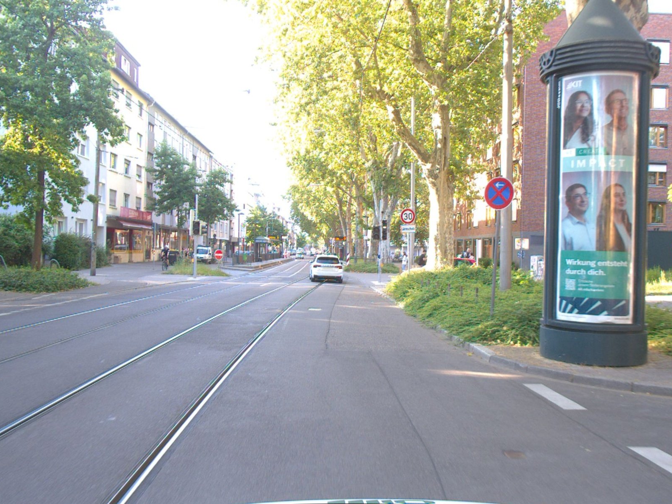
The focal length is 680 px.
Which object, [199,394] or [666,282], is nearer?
[199,394]

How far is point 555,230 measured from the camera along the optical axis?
9982 millimetres

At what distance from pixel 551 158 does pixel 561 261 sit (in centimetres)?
145

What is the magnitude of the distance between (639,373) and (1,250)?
33321mm

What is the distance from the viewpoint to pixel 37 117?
79.9 feet

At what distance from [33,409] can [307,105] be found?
21.1 meters

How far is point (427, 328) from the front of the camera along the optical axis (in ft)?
49.2

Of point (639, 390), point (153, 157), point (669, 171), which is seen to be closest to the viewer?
point (639, 390)

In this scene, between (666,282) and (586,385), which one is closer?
(586,385)

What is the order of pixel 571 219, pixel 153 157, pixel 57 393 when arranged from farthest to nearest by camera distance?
pixel 153 157 → pixel 571 219 → pixel 57 393

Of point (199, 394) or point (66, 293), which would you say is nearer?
point (199, 394)

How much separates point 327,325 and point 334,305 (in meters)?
5.60

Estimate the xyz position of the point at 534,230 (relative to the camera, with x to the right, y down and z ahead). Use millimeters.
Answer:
(16169, -1652, 54926)

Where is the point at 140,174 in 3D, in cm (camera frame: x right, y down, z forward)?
(-1824, -691, 6334)

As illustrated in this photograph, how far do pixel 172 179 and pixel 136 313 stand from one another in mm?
44511

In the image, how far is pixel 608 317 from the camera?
9.49 metres

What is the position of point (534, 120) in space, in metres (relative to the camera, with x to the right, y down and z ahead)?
(16.18, -10.16, 54.86)

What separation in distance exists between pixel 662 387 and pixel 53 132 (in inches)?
919

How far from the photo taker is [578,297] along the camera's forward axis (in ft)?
31.6

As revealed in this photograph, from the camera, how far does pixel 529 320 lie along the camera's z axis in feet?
39.3

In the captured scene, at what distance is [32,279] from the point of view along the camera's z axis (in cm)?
2484

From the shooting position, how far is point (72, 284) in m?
26.2

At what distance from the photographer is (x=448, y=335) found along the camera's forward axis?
13.7 meters
